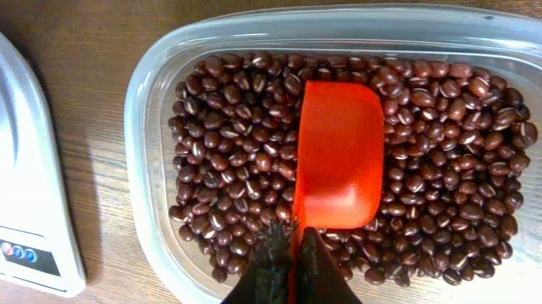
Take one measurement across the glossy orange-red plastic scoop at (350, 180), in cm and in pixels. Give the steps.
Real size ≈ 3.0 cm
Edge pixels: (296, 176), (381, 183)
Size in the image = √((381 − 296)² + (183 − 176)²) = 85 px
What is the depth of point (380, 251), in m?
0.137
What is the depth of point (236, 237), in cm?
13.4
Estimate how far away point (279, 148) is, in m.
0.124
